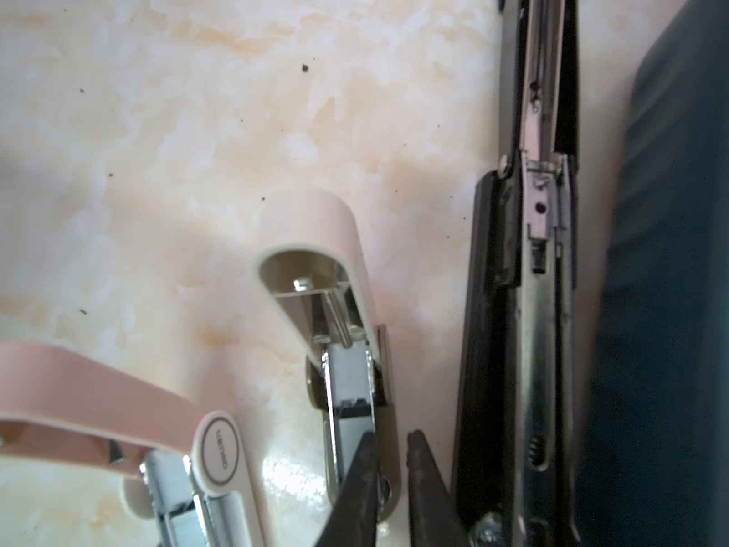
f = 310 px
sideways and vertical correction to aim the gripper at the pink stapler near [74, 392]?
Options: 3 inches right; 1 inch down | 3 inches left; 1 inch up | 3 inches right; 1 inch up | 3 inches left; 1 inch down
3 inches left; 1 inch up

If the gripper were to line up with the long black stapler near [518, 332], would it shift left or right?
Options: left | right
right

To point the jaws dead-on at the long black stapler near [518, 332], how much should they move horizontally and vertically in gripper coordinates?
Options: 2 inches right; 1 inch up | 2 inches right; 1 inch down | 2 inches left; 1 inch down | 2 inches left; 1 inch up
2 inches right; 1 inch up

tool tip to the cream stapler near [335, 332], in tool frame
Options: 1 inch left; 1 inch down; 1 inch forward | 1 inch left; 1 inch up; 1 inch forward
1 inch left; 1 inch up; 1 inch forward

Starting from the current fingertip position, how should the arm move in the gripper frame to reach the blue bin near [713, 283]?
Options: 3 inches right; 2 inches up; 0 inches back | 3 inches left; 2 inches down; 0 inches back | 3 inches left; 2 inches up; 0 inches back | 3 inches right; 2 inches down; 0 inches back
3 inches right; 2 inches up; 0 inches back

